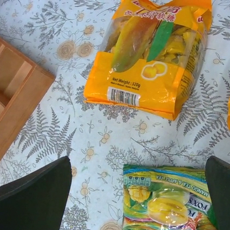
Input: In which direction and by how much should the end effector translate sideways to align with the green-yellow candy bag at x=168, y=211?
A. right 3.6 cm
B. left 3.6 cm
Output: A
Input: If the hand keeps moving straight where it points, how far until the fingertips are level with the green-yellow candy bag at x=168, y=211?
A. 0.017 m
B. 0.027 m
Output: B
